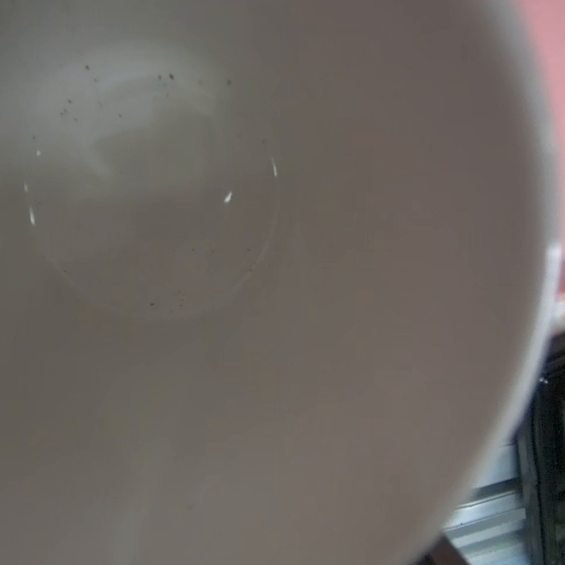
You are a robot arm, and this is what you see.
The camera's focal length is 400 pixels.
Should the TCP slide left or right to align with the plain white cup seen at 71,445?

left

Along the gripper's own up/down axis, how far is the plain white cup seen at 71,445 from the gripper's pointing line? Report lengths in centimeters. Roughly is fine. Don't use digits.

two centimetres up

